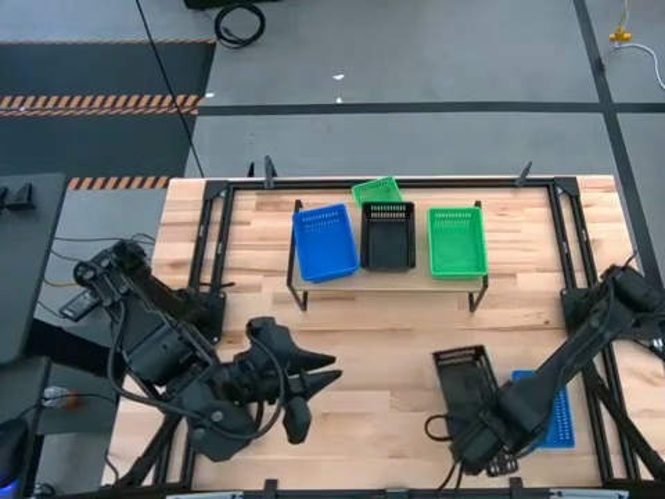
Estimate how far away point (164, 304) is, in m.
0.824
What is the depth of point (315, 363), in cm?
63.3
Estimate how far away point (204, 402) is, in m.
0.459
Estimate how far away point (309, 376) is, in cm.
58.5
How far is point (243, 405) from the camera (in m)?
0.555
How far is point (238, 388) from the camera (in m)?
0.538
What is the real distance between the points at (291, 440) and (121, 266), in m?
0.333
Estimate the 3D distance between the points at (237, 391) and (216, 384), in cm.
4.4
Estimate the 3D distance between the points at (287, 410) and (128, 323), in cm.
21.6
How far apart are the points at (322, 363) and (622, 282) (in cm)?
46.5
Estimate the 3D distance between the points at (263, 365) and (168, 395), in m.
0.106
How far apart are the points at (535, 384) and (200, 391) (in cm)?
43.6
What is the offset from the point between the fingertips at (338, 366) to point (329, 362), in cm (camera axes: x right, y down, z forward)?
-1.5, -0.5, 0.4
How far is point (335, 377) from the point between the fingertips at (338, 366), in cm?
2.2
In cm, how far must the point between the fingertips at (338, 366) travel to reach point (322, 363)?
2.4
